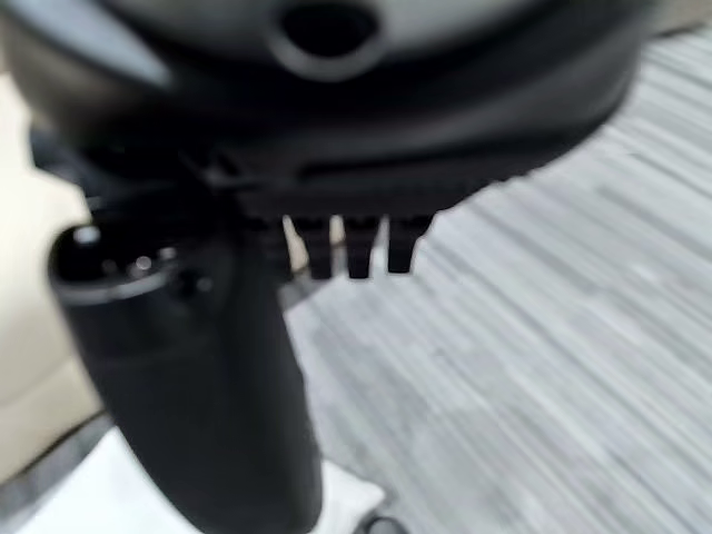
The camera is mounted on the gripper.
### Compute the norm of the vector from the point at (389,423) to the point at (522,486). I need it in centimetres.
roughly 20.9 cm

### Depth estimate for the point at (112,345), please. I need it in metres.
It's 0.061 m away.

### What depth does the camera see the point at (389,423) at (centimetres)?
Estimated at 56.4 cm.

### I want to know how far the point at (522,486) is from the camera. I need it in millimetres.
It's roughly 494 mm from the lens.

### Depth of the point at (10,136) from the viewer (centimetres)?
About 46.5 cm.

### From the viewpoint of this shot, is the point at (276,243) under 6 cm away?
nope

